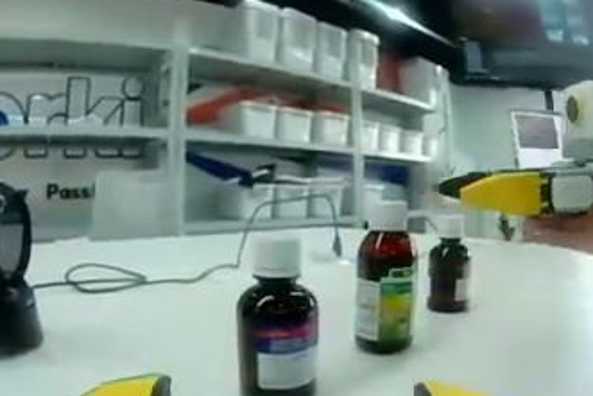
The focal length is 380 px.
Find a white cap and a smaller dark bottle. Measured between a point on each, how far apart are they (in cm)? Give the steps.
White cap: pixel (276, 253), depth ≈ 22.6 cm
Smaller dark bottle: pixel (276, 314), depth ≈ 21.6 cm
Gap in the image plane ≈ 3.5 cm
Depth gap = 22.6 − 21.6 = 1.0 cm
Straight-line distance = √(gap in the image plane² + depth gap²) = √(3.5² + 1.0²) = 3.6 cm
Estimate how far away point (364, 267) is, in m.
0.300
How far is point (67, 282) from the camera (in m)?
0.527
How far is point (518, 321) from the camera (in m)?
0.339
